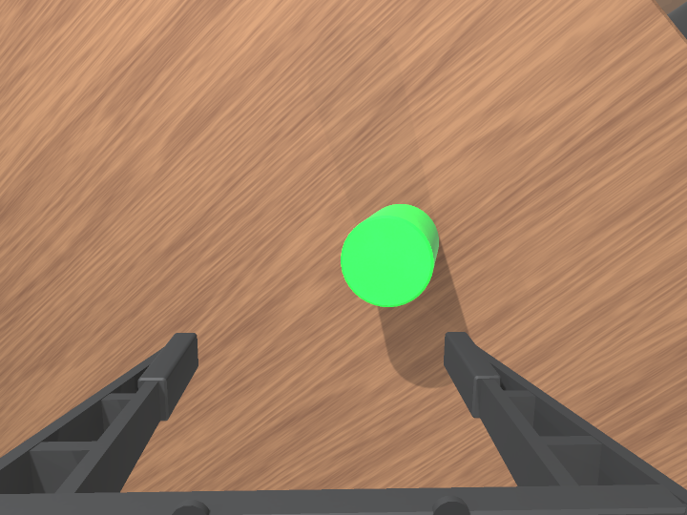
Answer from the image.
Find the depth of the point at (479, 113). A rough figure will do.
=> About 275 mm
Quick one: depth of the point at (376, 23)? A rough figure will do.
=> About 277 mm
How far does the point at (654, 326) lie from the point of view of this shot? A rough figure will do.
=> About 276 mm
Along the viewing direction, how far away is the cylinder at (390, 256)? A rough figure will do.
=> About 237 mm
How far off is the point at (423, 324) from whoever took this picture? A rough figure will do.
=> About 302 mm
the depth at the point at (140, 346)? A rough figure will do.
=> About 345 mm
